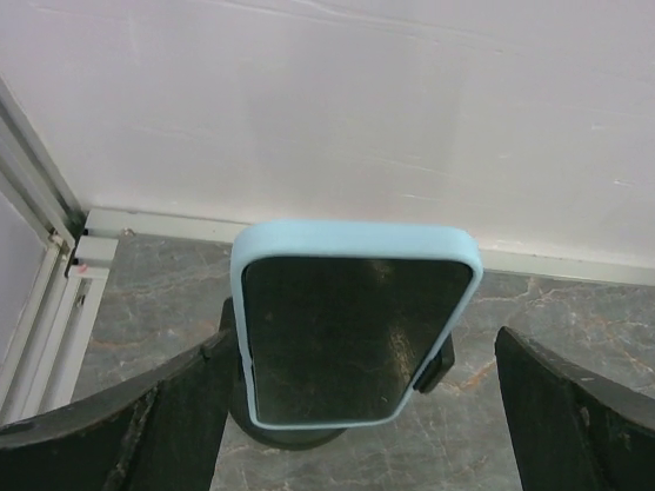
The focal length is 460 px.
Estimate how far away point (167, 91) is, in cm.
30.4
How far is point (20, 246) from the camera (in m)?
0.375
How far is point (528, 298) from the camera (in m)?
0.436
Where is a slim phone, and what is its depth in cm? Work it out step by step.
Location: (347, 324)
Edges: (236, 325), (453, 325)
Apparent span = 453 - 236 = 217 px
True span: about 7.3 cm
Depth = focal length * true span / apparent span = 460 * 7.3 / 217 = 15.5 cm
